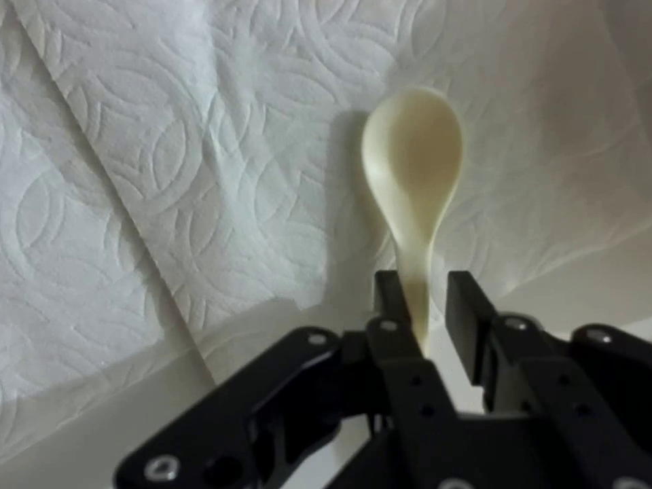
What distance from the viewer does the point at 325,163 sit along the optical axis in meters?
0.18

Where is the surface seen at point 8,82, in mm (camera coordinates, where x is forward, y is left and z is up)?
(182, 114, 58)

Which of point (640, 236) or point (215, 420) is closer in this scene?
point (215, 420)

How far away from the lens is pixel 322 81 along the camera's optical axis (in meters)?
0.18

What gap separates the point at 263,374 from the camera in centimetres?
10.7

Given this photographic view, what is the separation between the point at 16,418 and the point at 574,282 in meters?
0.22

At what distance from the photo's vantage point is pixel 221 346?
189mm

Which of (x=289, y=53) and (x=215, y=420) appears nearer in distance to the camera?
(x=215, y=420)

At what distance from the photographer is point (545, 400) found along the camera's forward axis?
0.09 m

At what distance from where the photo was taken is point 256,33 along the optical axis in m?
0.18

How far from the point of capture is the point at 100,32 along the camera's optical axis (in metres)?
0.18

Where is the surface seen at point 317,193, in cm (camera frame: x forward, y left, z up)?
(18.5, 0.3, 1.9)

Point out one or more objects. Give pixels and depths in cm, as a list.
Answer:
- pale spoon (418, 149): 17.3 cm

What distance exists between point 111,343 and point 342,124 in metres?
0.12

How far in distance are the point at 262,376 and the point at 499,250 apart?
11.6 centimetres

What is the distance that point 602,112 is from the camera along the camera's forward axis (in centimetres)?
18.3

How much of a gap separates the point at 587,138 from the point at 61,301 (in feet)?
0.68
